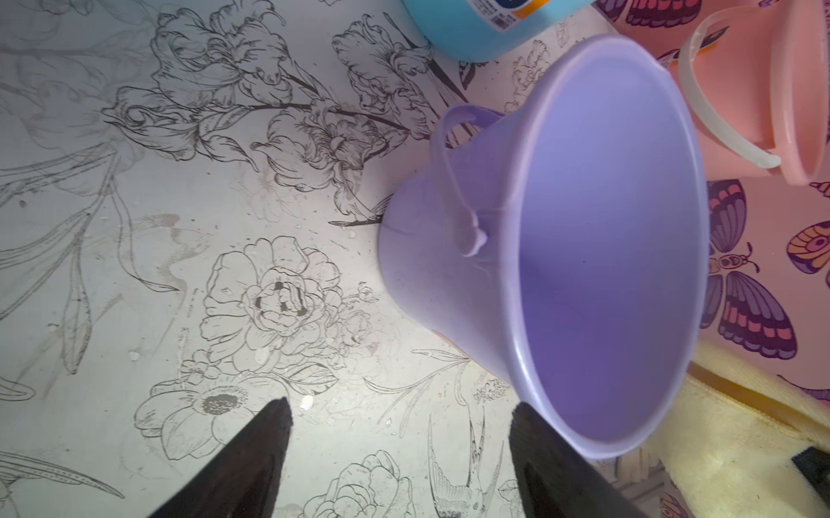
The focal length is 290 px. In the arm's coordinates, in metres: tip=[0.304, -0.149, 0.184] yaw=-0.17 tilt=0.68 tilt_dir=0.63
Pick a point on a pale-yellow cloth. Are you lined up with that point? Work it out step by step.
Pale-yellow cloth: pixel (742, 421)
Spot straight below the gripper: (300, 317)
Offset right in the picture ≈ 0.292 m
Offset up in the picture ≈ -0.073 m
Picture right, in the arm's axes = (cos(yaw), sin(yaw)) = (cos(-0.17), sin(-0.17)) = (0.986, -0.169)
Picture up, in the arm's axes = (-sin(yaw), cos(yaw)) = (0.169, 0.986)
Move = offset right × picture right + offset up × picture up = 0.292 × (0.986, -0.169) + (-0.073) × (0.169, 0.986) = (0.276, -0.121) m
Goal = tip + move = (0.304, -0.149) + (0.276, -0.121) = (0.580, -0.270) m
Length of the move = √(0.276² + (-0.121)²) = 0.301 m
Lined up (within 0.02 m)? 0.301 ≥ 0.02, so no
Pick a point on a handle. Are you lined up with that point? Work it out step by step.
Handle: pixel (462, 218)
Spot straight below the gripper: (300, 317)
Offset right in the picture ≈ 0.033 m
Offset up in the picture ≈ 0.063 m
Picture right, in the arm's axes = (cos(yaw), sin(yaw)) = (cos(-0.17), sin(-0.17)) = (0.986, -0.169)
Picture up, in the arm's axes = (-sin(yaw), cos(yaw)) = (0.169, 0.986)
Move = offset right × picture right + offset up × picture up = 0.033 × (0.986, -0.169) + 0.063 × (0.169, 0.986) = (0.043, 0.057) m
Goal = tip + move = (0.304, -0.149) + (0.043, 0.057) = (0.347, -0.092) m
Length of the move = √(0.043² + 0.057²) = 0.071 m
Lined up (within 0.02 m)? 0.071 ≥ 0.02, so no
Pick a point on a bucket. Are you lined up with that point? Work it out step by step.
Bucket: pixel (601, 211)
Spot straight below the gripper: (300, 317)
Offset right in the picture ≈ 0.214 m
Offset up in the picture ≈ 0.082 m
Picture right, in the arm's axes = (cos(yaw), sin(yaw)) = (cos(-0.17), sin(-0.17)) = (0.986, -0.169)
Picture up, in the arm's axes = (-sin(yaw), cos(yaw)) = (0.169, 0.986)
Move = offset right × picture right + offset up × picture up = 0.214 × (0.986, -0.169) + 0.082 × (0.169, 0.986) = (0.225, 0.045) m
Goal = tip + move = (0.304, -0.149) + (0.225, 0.045) = (0.529, -0.104) m
Length of the move = √(0.225² + 0.045²) = 0.229 m
Lined up (within 0.02 m)? 0.229 ≥ 0.02, so no
